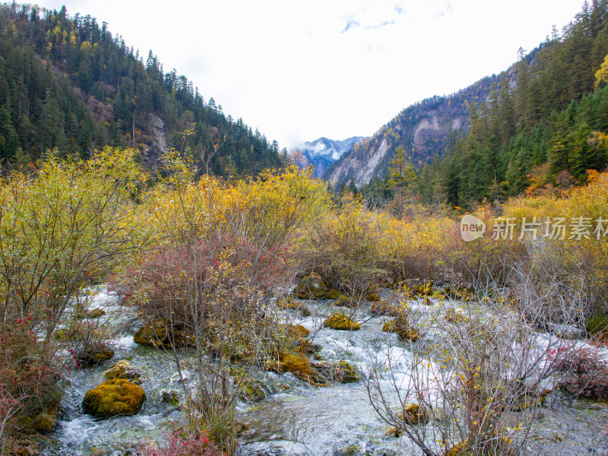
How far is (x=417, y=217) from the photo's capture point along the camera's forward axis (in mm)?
27829

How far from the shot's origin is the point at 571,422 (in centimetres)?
665

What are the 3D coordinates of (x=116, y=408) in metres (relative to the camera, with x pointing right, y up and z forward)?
(-3.84, -3.70, 6.97)

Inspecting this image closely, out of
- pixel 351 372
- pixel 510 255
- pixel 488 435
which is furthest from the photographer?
pixel 510 255

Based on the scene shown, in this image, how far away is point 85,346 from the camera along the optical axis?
881cm

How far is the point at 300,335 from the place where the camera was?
10.8 meters

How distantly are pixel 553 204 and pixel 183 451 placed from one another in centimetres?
2687

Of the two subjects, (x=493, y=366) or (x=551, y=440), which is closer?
(x=493, y=366)

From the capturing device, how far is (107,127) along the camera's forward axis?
77.5 metres

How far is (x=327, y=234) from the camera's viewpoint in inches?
687

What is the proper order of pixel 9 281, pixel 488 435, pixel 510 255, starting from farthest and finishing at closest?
pixel 510 255 → pixel 9 281 → pixel 488 435

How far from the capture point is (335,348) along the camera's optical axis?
35.9 ft

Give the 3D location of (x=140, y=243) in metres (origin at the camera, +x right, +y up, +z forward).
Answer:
(-4.04, -0.38, 8.41)

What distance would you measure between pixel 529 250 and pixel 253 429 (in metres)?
14.4

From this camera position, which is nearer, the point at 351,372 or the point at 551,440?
the point at 551,440

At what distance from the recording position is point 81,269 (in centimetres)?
761

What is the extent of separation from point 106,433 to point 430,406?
583 cm

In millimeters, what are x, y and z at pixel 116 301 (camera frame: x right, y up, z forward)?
(-6810, -2678, 12369)

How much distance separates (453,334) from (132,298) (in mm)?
8567

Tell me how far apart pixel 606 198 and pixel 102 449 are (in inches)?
687

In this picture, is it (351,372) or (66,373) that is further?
(351,372)

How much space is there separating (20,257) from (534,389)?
9903mm

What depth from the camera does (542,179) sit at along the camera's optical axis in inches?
1531
